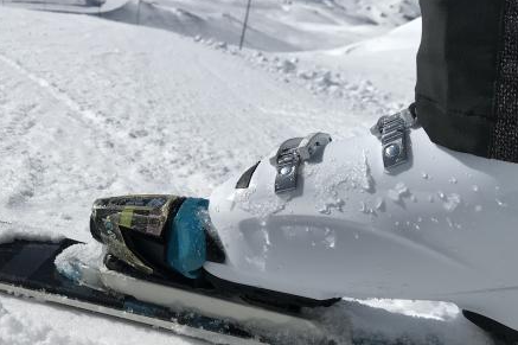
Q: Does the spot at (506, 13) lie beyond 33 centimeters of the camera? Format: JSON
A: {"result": true}
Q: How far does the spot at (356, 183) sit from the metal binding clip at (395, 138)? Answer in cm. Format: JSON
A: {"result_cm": 5.3}
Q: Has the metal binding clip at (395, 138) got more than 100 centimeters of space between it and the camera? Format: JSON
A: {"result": false}
